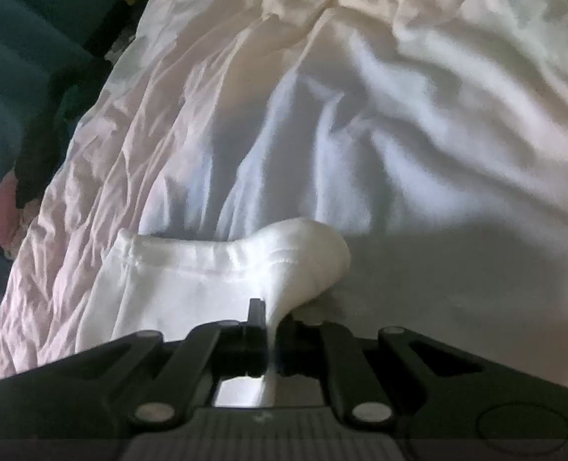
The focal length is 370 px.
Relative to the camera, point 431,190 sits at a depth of seventeen centimetres.
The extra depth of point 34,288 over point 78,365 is thirty-two centimetres.
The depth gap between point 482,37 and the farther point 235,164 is eight centimetres.
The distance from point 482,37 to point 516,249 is thirteen centimetres.
